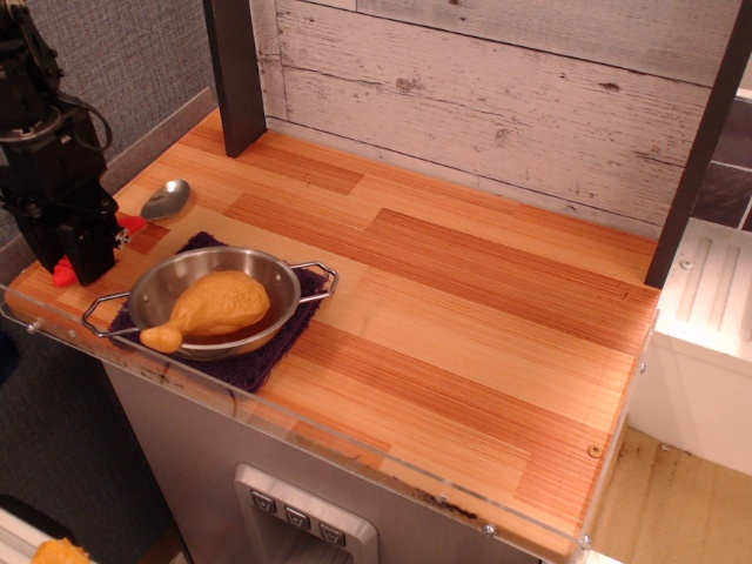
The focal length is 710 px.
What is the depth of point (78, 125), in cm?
41.9
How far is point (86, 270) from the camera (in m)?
0.45
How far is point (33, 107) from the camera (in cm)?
38.6
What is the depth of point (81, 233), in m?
0.43
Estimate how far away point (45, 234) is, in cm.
45.5
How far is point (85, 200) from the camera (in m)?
0.42
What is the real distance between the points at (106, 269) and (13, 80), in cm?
13.5
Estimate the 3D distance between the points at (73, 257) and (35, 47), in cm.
12.7
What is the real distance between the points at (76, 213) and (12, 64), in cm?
9.1
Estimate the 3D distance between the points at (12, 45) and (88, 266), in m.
0.13
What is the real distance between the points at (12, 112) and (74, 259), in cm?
9.6
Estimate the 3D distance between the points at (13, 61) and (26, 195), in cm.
8.2
